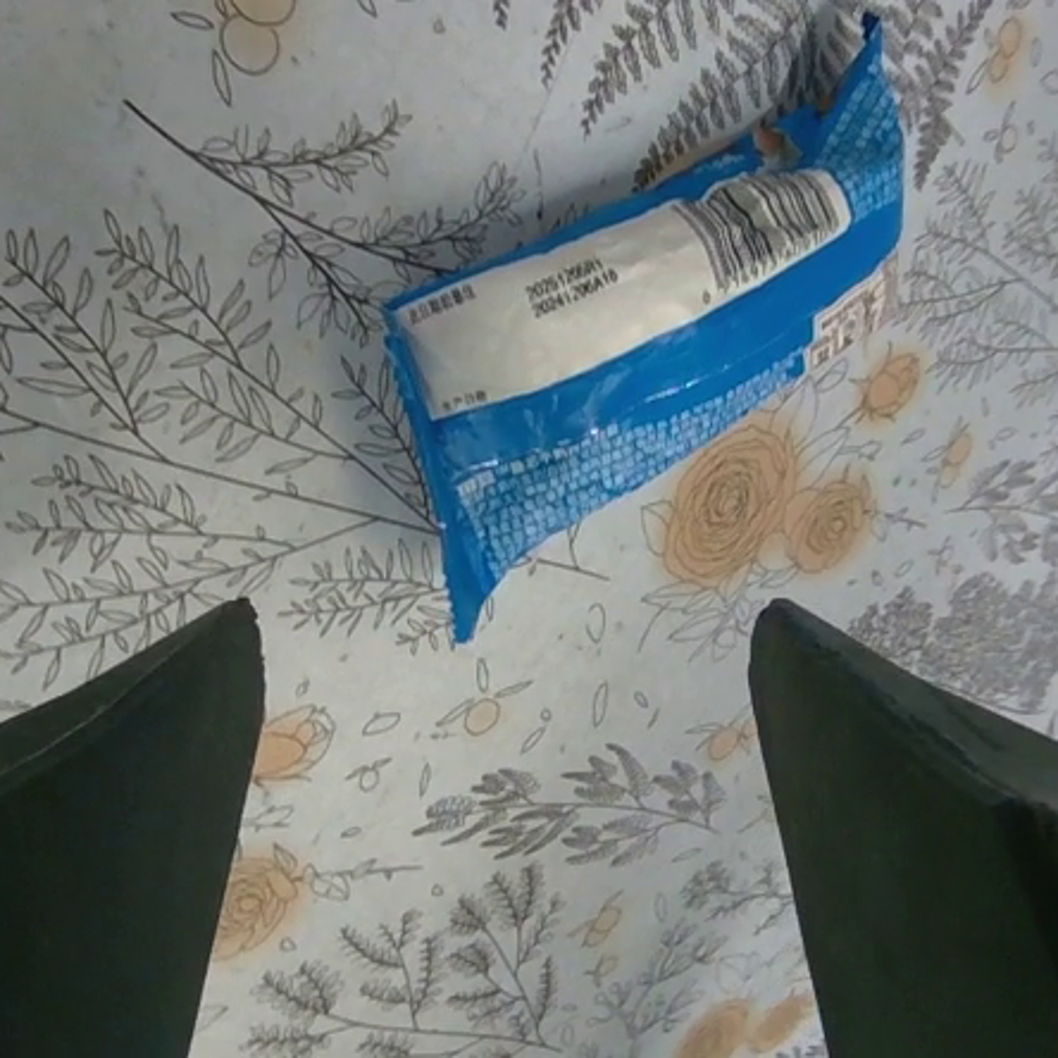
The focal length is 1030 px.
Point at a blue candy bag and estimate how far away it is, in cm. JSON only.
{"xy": [587, 353], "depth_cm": 17.3}
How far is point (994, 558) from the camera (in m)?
0.330
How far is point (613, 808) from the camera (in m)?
0.270
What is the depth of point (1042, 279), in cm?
28.1
